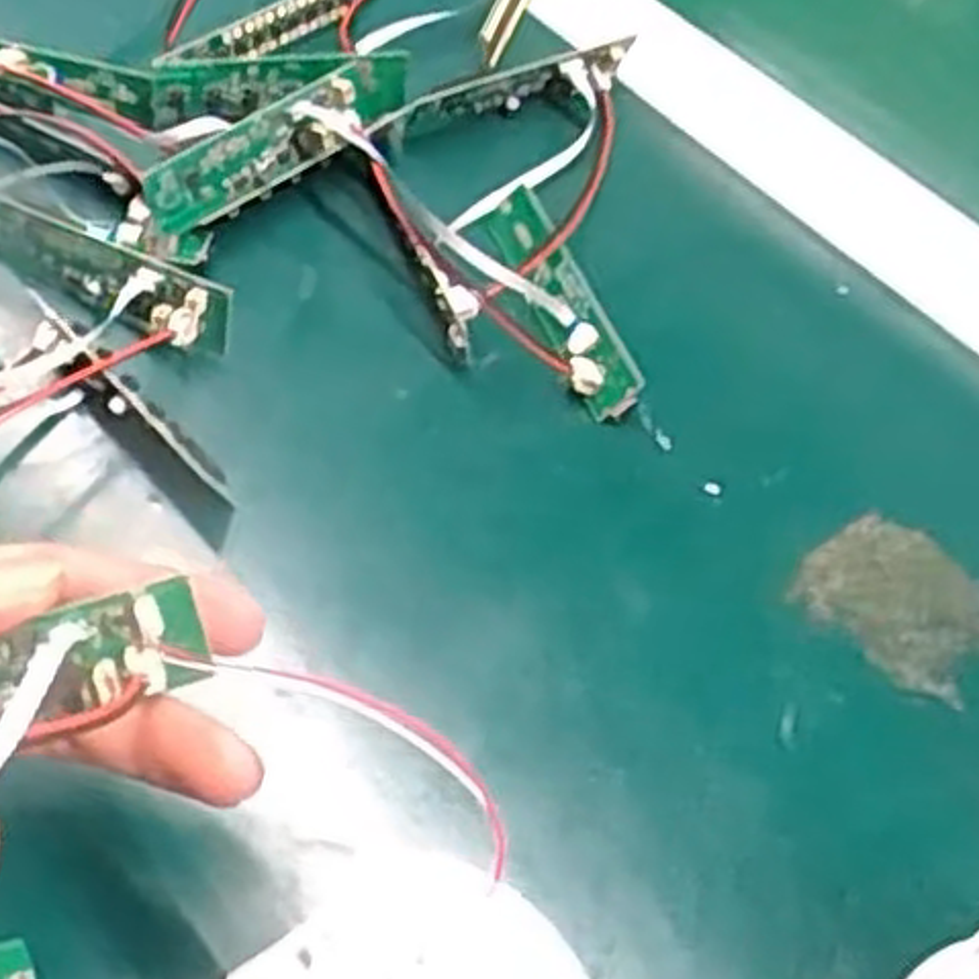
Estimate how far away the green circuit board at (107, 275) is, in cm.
39.9
